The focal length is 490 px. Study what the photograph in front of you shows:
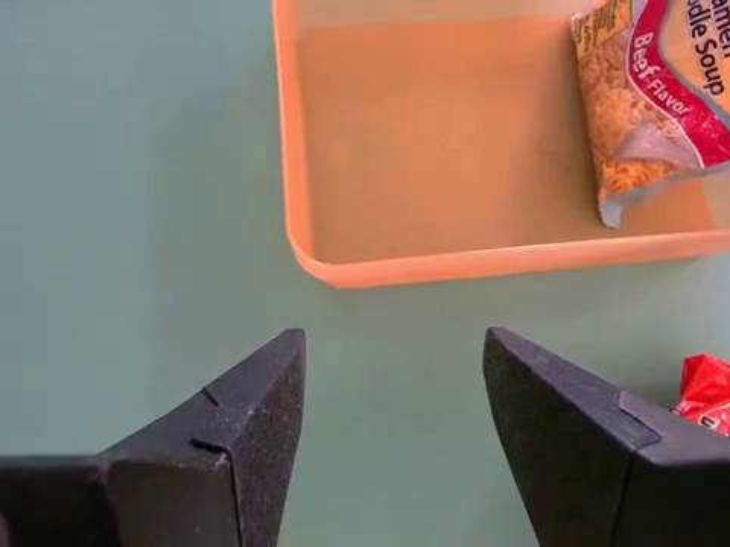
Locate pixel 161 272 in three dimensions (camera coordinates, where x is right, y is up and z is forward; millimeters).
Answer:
(-107, 0, 259)

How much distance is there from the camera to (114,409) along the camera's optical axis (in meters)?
0.24

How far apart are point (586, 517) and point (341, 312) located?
7.67 inches

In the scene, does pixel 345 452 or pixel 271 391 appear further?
pixel 345 452

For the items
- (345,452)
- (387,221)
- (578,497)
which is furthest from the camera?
(387,221)

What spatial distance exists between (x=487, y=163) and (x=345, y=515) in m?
0.20

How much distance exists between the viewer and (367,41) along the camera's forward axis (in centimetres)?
30.9

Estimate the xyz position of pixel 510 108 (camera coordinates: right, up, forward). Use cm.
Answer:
(8.9, 10.1, 30.3)

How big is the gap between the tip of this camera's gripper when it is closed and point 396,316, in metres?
0.15

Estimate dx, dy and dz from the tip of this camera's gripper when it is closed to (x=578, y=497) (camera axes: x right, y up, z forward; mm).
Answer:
(22, -14, -37)

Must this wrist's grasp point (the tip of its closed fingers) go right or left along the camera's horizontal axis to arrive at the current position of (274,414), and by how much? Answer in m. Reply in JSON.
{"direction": "left", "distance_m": 0.024}

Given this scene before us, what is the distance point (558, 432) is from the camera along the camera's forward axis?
0.252 feet

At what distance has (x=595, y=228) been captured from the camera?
28.4cm

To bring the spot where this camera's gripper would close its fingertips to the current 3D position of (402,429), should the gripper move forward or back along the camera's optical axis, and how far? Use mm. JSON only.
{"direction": "forward", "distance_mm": 135}

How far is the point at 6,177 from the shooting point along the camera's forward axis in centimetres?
26.6

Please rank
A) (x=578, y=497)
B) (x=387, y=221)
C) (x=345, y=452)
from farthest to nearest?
(x=387, y=221), (x=345, y=452), (x=578, y=497)

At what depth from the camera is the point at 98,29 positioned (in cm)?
29.8

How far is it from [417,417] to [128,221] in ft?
0.60

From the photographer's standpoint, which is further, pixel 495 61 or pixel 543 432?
pixel 495 61

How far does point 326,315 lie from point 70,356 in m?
0.13

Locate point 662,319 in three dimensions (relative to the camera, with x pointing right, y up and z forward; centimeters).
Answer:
(16.3, -2.5, 27.1)

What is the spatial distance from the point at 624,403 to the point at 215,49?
305 mm

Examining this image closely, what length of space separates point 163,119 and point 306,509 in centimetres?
22.5

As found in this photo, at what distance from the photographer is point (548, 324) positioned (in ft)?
0.87

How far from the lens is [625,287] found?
27.5cm

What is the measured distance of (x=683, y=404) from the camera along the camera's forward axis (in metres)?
0.22

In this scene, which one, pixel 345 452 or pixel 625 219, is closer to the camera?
pixel 345 452
